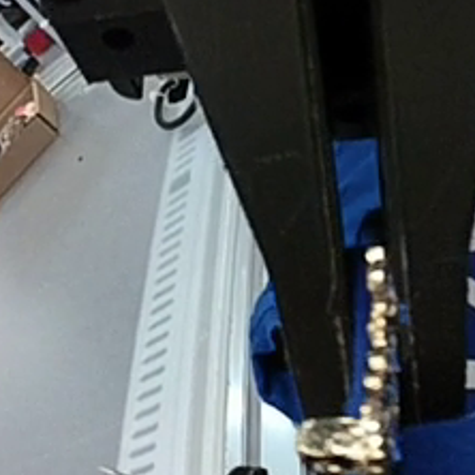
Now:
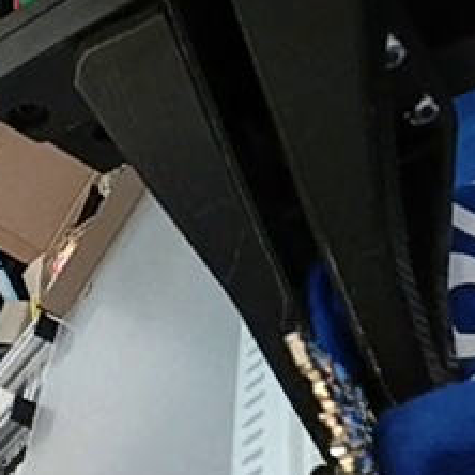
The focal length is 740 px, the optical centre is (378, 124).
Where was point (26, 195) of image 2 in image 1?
out of view
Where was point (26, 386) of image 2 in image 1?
out of view
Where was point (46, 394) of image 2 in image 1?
out of view
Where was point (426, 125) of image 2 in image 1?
moved
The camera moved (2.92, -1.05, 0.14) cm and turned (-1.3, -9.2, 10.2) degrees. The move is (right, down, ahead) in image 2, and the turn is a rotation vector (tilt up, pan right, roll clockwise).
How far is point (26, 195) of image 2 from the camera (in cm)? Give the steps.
Same point in image 1: out of view, so can't triangulate
Estimated depth ≈ 79.8 cm
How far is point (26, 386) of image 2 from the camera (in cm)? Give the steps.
Same point in image 1: out of view, so can't triangulate
Estimated depth ≈ 69.3 cm
